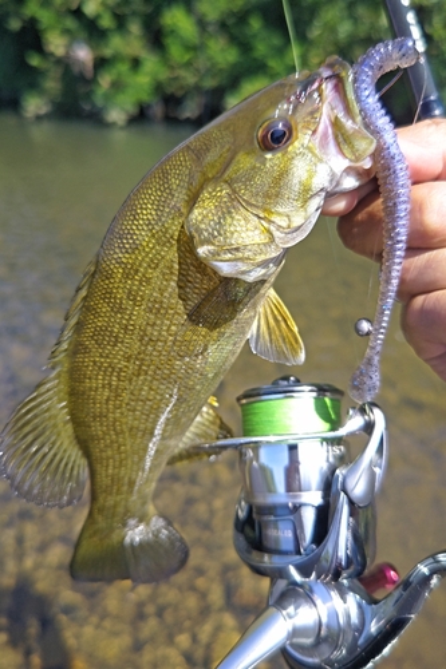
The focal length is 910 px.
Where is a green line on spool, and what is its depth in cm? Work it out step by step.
Pixel: (291, 415)
Edges: (243, 418), (339, 412)
Size in the image = √((339 - 243)² + (418 - 412)²) = 96 px
Real size ≈ 3.7 cm
Distance = focal length × real size / size in the image = 910 × 3.7 / 96 = 35.1 cm
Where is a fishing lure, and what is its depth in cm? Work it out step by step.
Pixel: (390, 198)
Edges: (371, 399), (387, 43)
Size in the image = √((387 - 371)² + (399 - 43)²) = 356 px
Real size ≈ 12.4 cm
Distance = focal length × real size / size in the image = 910 × 12.4 / 356 = 31.7 cm
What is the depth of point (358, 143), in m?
0.316
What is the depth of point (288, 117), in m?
0.328
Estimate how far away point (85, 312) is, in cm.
36.3
